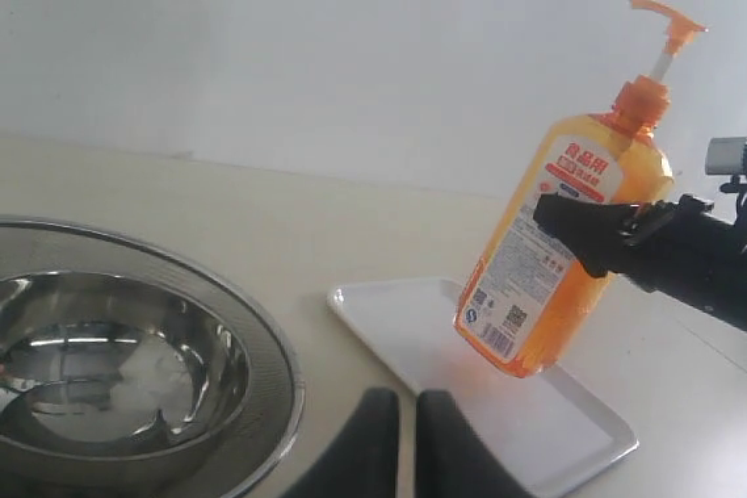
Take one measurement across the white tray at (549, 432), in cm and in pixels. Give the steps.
Physical span ≈ 25.8 cm
Edges: (374, 282), (596, 473)
Span in pixels = √((596 - 374)² + (473 - 282)²) = 293 px
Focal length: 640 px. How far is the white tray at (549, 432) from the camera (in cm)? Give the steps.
Distance = focal length · physical span / span in pixels = 640 · 25.8 / 293 = 56.4 cm
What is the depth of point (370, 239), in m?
0.707
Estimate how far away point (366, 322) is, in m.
0.552
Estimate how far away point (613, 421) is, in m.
0.565
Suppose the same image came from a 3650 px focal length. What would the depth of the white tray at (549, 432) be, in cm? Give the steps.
Distance = focal length · physical span / span in pixels = 3650 · 25.8 / 293 = 321.4 cm
